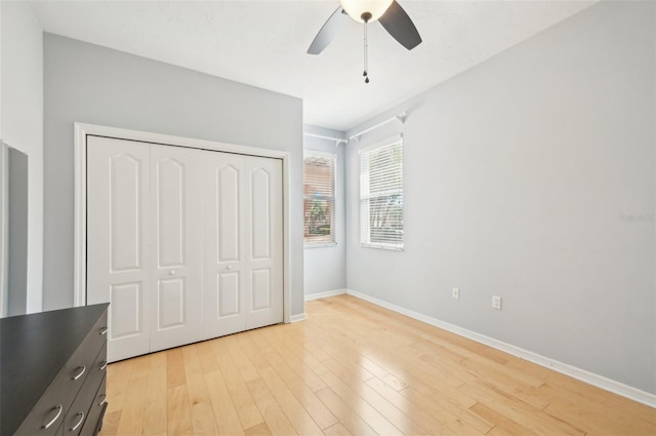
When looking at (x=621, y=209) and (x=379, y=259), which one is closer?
(x=621, y=209)

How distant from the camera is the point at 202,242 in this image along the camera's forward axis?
2854 millimetres

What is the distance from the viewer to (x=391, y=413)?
1.76 meters

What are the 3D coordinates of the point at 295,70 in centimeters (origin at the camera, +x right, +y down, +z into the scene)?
(-34, -154, 286)

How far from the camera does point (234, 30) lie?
7.41 feet

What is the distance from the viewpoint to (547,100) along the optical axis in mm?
2309

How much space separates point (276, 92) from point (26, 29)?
81.0 inches

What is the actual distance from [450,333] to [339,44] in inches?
123

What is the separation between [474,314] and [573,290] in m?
0.90

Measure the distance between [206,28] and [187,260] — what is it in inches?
82.3

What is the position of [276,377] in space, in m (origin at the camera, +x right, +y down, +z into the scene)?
(-0.41, 1.27, 2.19)

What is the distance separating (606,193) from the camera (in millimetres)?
2014

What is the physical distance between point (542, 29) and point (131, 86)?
144 inches

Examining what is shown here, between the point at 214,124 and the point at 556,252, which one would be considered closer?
the point at 556,252

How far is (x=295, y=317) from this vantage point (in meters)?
3.41

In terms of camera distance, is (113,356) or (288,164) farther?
(288,164)

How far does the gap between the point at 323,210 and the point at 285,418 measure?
10.3 ft

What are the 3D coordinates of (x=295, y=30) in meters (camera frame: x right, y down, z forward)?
(-0.27, -1.54, 2.26)

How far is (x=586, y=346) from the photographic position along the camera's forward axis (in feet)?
6.88

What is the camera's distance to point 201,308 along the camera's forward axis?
2846mm

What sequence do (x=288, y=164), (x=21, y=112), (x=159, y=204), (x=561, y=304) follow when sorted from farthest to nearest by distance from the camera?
(x=288, y=164), (x=159, y=204), (x=561, y=304), (x=21, y=112)

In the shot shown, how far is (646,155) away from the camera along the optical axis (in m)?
1.84

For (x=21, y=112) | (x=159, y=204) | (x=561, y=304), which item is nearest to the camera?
(x=21, y=112)
